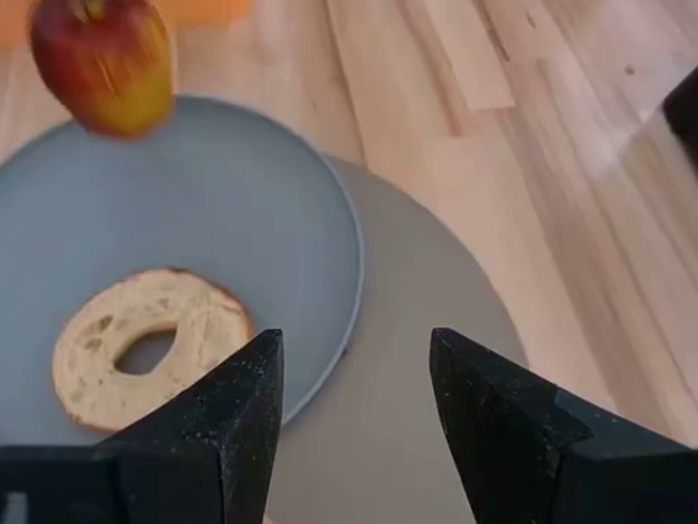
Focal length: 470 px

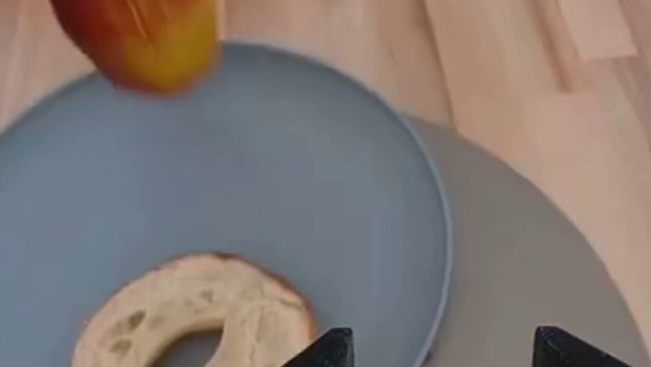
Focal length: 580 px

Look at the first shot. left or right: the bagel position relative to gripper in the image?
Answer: left
